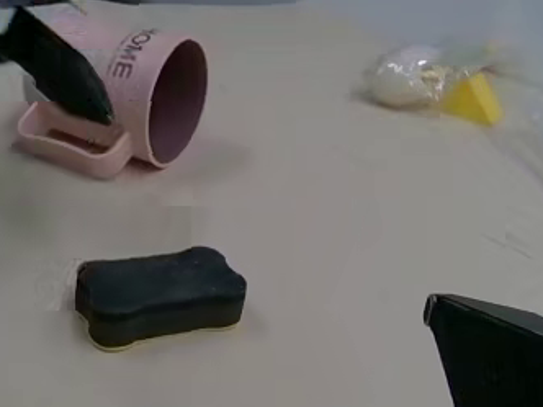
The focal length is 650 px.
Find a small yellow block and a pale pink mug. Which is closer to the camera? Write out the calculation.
Small yellow block: at (473, 100), depth ≈ 55.8 cm
Pale pink mug: at (152, 71), depth ≈ 34.6 cm
Depths: 34.6 < 55.8
Answer: pale pink mug
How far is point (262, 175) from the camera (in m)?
0.426
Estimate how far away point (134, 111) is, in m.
0.354
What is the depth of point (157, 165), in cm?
38.9
